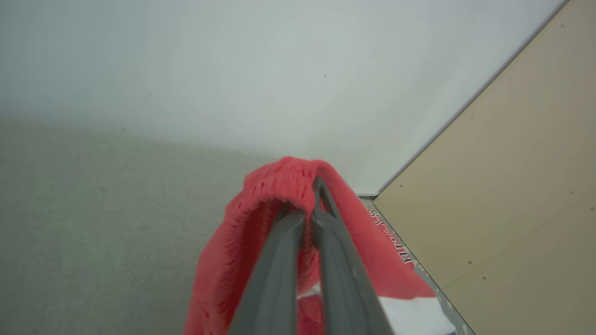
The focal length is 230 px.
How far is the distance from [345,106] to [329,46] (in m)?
0.196

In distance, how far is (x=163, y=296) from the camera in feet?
0.708

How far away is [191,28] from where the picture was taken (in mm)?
413

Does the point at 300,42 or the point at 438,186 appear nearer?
the point at 300,42

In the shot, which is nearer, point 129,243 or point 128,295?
point 128,295

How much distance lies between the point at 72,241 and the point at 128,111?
1.171ft

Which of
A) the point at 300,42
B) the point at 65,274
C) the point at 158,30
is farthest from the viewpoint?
the point at 300,42

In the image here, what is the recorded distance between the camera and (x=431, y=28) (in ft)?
1.931

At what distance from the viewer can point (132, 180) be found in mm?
292

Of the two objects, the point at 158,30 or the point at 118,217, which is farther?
the point at 158,30

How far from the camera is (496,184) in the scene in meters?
0.757

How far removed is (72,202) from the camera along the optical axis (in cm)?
22.8

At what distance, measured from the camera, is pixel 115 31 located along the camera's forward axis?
0.365m

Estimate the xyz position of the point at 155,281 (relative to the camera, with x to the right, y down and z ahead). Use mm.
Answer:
(-145, 106, 221)

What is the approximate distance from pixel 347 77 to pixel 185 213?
1.689 feet

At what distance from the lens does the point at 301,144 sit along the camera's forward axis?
0.748 meters

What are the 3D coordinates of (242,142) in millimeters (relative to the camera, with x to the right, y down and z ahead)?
(-161, -98, 639)

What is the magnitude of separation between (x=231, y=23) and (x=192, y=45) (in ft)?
0.292

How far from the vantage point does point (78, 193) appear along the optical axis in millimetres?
238

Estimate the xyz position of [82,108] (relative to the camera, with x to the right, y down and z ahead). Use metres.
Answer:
(-0.423, -0.132, 0.417)

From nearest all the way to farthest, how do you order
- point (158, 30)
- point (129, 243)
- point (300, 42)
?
point (129, 243), point (158, 30), point (300, 42)

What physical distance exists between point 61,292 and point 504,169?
1067mm

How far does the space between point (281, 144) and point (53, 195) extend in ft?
1.781
